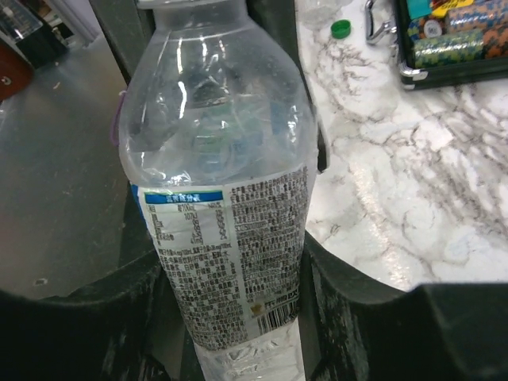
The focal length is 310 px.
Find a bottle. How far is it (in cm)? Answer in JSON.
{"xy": [219, 127], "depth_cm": 7.6}
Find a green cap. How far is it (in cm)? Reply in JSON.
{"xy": [341, 28], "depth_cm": 47.8}
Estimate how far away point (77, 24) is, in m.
0.74
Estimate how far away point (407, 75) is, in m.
0.36
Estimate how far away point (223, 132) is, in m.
0.08
